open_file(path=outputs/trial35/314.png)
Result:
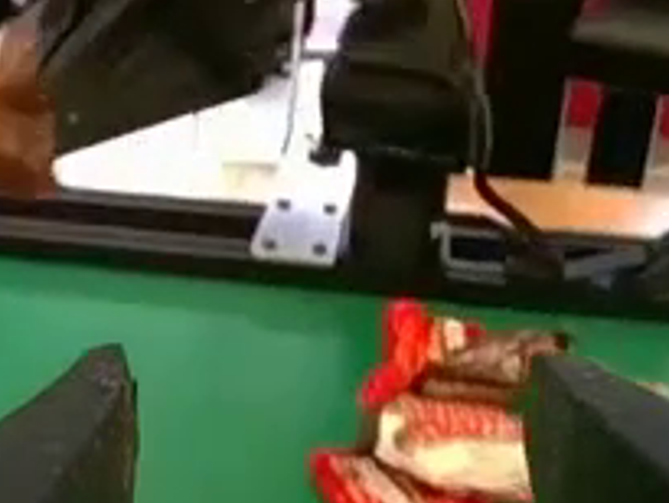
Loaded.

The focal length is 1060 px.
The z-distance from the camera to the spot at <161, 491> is four hundred seventy-five millimetres.
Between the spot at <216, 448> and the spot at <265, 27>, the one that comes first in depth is the spot at <265, 27>.
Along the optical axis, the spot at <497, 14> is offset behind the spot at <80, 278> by three hundred nine millimetres.
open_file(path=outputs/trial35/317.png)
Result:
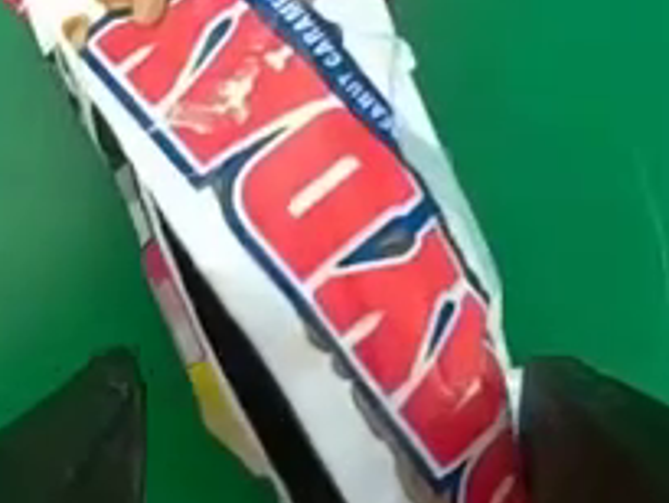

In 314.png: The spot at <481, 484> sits four hundred sixty-two millimetres from the camera.
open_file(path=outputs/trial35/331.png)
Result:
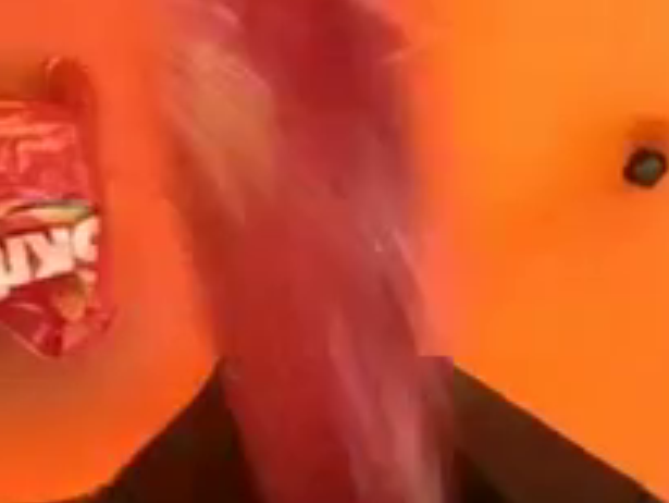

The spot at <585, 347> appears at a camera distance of one hundred ninety millimetres.
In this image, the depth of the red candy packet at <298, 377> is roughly eighty-two millimetres.
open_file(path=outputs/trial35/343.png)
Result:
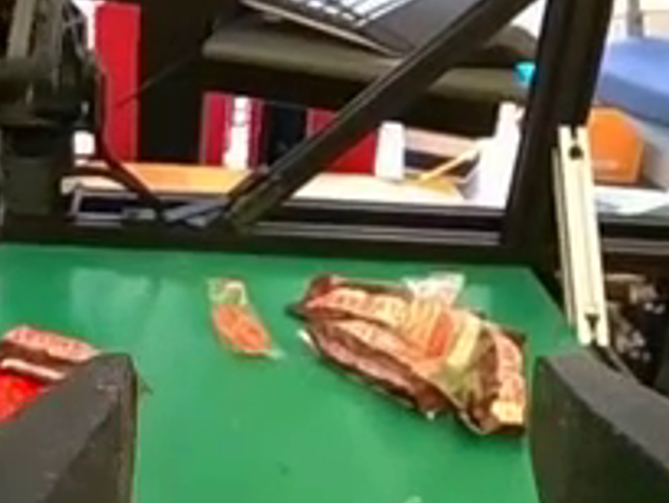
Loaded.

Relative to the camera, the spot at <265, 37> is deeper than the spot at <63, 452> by nine hundred seventy-one millimetres.
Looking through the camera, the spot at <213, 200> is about seven hundred sixty-seven millimetres away.
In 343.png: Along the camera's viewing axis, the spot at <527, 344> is six hundred seventy-four millimetres out.
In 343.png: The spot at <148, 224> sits seven hundred thirty-two millimetres from the camera.
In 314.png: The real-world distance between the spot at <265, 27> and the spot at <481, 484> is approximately two hundred forty-three millimetres.
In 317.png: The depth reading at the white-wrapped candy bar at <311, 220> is one hundred three millimetres.
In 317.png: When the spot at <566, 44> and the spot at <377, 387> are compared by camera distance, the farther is the spot at <566, 44>.
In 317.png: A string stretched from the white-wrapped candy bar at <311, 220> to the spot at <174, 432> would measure forty millimetres.
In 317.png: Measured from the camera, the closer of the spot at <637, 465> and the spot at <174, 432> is the spot at <637, 465>.
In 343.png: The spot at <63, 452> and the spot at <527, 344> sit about six hundred twelve millimetres from each other.
